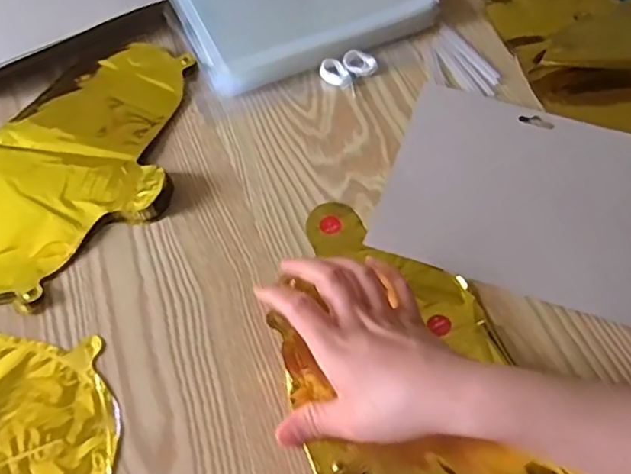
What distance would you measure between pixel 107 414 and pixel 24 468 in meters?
0.053

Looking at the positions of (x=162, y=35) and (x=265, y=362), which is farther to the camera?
(x=162, y=35)

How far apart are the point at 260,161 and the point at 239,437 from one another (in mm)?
208

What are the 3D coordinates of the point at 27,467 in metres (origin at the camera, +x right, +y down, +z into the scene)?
(-0.169, 0.134, 0.366)

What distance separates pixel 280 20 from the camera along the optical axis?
1.740ft

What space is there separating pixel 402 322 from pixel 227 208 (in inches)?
6.46

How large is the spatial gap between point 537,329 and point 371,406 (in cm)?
13.6

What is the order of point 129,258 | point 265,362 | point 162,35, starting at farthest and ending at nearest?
point 162,35 → point 129,258 → point 265,362

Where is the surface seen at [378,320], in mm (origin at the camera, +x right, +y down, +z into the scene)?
(38, 49, 361)

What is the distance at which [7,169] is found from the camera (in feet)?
1.552

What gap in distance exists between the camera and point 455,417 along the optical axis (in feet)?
1.013

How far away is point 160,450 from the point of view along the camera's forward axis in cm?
36.6

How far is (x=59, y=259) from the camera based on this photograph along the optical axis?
430 millimetres

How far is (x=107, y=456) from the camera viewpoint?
0.365 meters

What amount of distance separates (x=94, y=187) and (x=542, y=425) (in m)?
0.346

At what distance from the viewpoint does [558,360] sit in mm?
385

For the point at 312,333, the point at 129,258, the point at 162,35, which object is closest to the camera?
the point at 312,333

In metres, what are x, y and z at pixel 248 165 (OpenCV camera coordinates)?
(-0.053, -0.057, 0.471)

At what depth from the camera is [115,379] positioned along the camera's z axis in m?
0.390

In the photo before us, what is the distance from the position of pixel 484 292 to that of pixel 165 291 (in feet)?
0.721

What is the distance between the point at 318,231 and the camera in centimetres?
43.8

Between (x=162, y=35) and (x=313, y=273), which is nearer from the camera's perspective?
(x=313, y=273)

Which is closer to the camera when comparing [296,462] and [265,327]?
[296,462]
